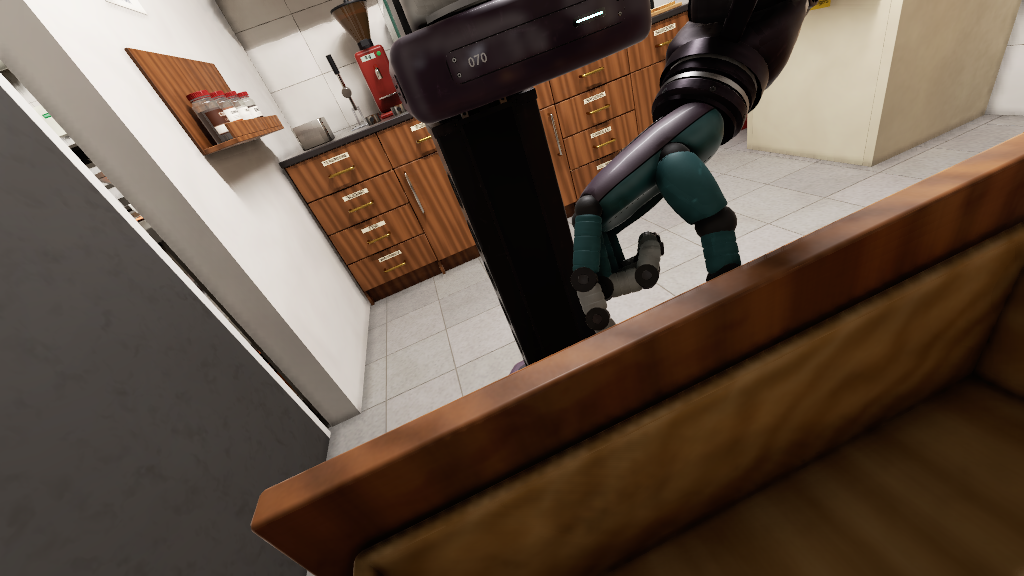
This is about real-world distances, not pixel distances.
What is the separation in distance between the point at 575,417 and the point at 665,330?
0.194 feet

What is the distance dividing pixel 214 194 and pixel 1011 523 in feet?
5.159

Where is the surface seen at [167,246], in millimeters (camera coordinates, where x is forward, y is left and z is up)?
(1112, 1024, 123)

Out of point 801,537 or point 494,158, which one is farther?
point 494,158

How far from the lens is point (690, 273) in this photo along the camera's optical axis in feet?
5.078

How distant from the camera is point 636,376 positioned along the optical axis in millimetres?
180

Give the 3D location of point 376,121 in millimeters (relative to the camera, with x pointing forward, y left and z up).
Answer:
(1902, 689, 846)

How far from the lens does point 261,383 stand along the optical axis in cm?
117.5

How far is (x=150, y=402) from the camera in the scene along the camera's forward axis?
80.1 centimetres

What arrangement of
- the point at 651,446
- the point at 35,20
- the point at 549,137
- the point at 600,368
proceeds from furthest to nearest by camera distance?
the point at 549,137, the point at 35,20, the point at 651,446, the point at 600,368

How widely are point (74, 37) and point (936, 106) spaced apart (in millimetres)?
3100

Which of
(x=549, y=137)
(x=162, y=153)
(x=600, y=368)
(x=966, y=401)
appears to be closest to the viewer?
(x=600, y=368)

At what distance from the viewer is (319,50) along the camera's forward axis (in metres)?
2.125

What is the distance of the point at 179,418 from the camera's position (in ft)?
2.789

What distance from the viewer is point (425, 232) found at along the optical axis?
2107 mm

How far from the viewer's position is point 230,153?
1.365 m

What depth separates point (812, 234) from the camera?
194 mm

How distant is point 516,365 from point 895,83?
6.663ft

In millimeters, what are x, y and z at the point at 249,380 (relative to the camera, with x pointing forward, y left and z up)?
(1128, 792, -279)

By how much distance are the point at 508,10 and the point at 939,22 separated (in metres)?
2.264

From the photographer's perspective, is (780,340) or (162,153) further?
(162,153)

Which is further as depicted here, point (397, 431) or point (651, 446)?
point (651, 446)

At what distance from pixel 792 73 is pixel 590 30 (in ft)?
7.355
